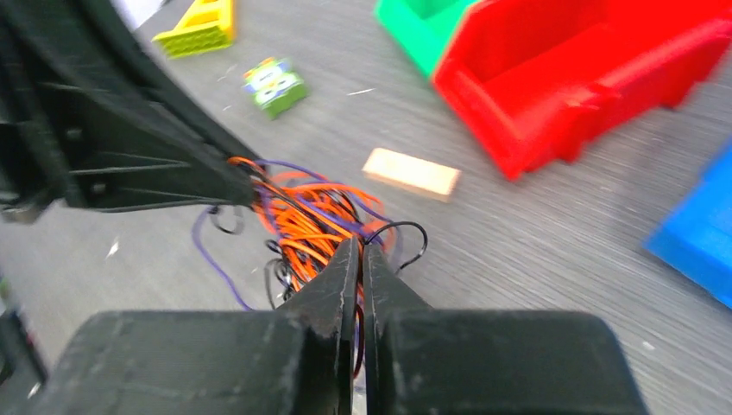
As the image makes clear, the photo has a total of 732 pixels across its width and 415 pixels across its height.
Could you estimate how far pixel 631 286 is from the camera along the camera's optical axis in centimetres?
23.6

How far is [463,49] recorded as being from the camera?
29.8 cm

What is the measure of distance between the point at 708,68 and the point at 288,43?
0.395 metres

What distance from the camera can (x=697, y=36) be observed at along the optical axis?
21.8cm

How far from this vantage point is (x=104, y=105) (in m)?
0.145

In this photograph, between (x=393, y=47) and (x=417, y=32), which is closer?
(x=417, y=32)

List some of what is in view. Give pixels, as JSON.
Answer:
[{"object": "cables", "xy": [302, 220]}]

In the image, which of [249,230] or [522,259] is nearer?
[522,259]

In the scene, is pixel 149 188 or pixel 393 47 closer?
pixel 149 188

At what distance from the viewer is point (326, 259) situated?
0.159m

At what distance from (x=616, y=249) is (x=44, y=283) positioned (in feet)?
1.661

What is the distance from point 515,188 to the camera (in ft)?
0.942

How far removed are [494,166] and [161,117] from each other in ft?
0.776

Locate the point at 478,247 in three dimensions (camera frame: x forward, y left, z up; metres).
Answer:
(0.273, -0.081, -0.028)

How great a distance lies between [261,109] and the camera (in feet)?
1.330

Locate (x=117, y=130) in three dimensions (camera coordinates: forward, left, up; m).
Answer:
(0.160, 0.109, 0.034)

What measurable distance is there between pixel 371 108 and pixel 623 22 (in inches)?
8.89

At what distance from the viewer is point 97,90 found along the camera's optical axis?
0.142 m
